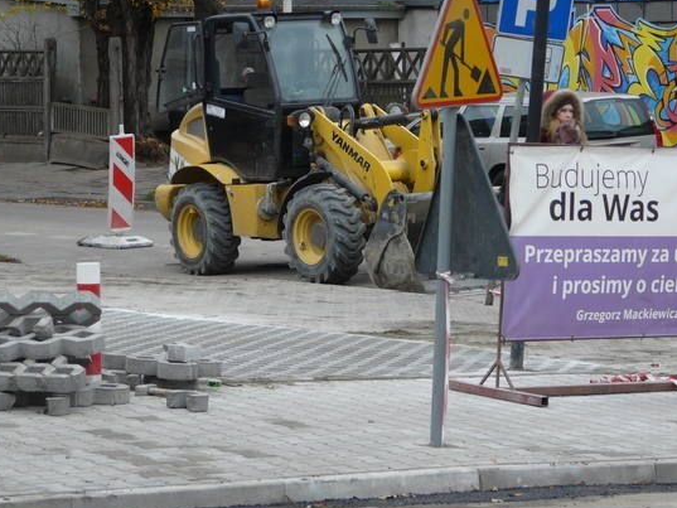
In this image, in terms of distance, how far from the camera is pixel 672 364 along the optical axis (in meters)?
13.0

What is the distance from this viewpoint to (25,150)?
124ft

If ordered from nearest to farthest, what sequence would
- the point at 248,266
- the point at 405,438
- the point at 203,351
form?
the point at 405,438 < the point at 203,351 < the point at 248,266

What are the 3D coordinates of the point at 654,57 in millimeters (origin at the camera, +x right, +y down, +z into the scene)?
(6074, -3777, 32209)

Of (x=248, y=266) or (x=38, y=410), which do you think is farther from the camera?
(x=248, y=266)

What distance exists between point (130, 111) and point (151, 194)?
16.1 feet

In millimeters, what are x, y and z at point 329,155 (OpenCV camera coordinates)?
(-94, -1046, 17771)

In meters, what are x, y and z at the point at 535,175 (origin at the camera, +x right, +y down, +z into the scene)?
(1.30, -0.52, 11.05)

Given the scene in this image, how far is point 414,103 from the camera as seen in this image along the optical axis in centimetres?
939

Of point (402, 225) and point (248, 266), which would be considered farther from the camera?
point (248, 266)

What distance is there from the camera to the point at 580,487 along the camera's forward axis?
877 centimetres

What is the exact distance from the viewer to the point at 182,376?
10.4 m

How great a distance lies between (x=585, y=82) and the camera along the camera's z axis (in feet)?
109

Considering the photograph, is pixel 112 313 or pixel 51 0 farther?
pixel 51 0

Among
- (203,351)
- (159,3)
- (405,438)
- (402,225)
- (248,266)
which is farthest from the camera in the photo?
(159,3)

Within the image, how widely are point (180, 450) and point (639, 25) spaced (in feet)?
82.0

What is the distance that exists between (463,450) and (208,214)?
32.5 ft

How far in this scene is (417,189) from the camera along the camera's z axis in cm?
1747

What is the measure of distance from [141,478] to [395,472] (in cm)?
129

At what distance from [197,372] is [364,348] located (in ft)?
8.82

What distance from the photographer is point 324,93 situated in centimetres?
1857

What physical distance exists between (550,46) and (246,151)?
16.3ft

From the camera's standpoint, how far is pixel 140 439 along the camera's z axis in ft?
29.9
